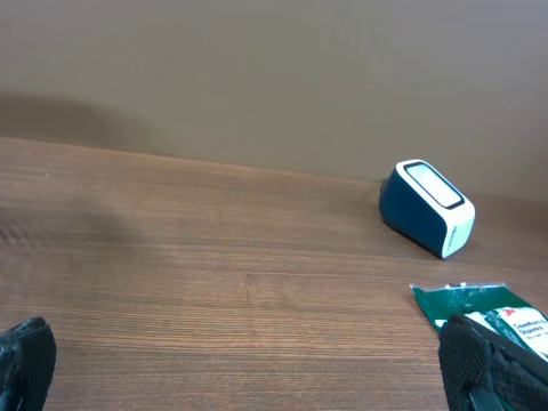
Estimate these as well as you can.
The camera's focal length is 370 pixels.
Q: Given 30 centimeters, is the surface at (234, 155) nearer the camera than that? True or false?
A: false
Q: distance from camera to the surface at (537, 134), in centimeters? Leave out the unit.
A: 70.1
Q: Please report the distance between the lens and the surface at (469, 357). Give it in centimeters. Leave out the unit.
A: 8.3
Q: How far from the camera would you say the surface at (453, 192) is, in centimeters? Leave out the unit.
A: 52.8
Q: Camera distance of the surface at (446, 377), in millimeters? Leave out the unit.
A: 91
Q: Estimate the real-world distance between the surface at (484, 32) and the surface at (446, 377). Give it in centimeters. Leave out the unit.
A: 64.6
